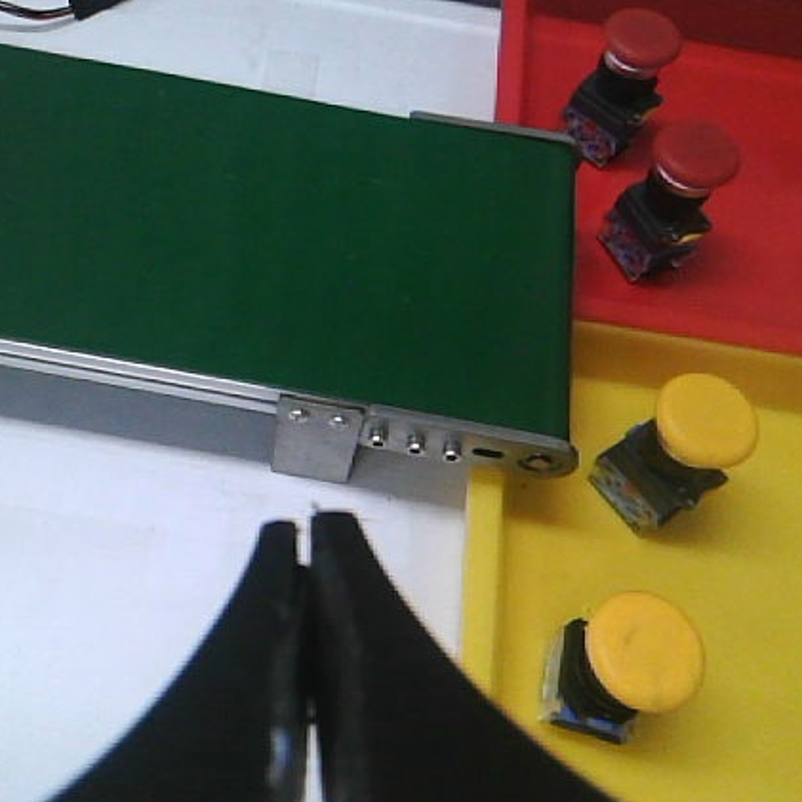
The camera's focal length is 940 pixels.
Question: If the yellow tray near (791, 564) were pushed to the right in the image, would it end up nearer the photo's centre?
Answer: no

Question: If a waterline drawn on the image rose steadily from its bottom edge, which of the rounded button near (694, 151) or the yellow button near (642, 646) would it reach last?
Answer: the rounded button

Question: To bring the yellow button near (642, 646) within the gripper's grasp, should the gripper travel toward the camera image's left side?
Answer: no

